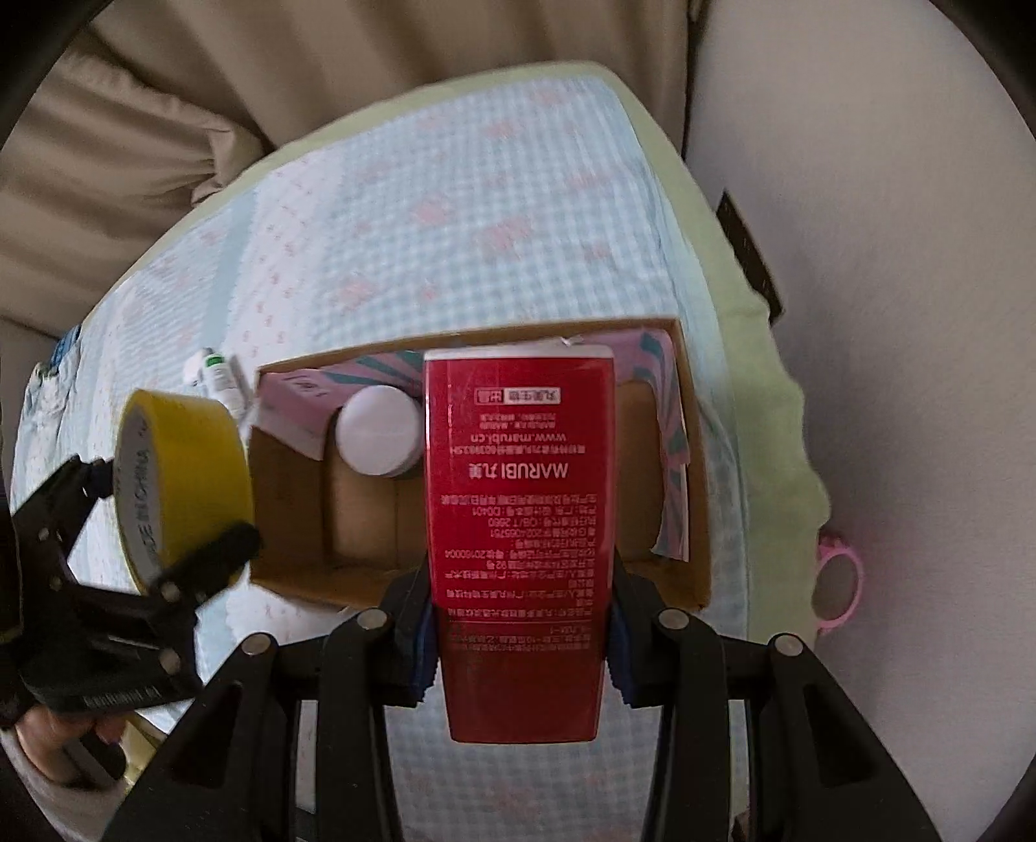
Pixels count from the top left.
Q: Which side of centre would the box at (340, 533) appear on in a copy of this photo wrongly mirrored left-to-right twice, right or left?
A: left
Q: Is the box at (340, 533) neither left of the centre nor in the exact middle of the photo?
A: no
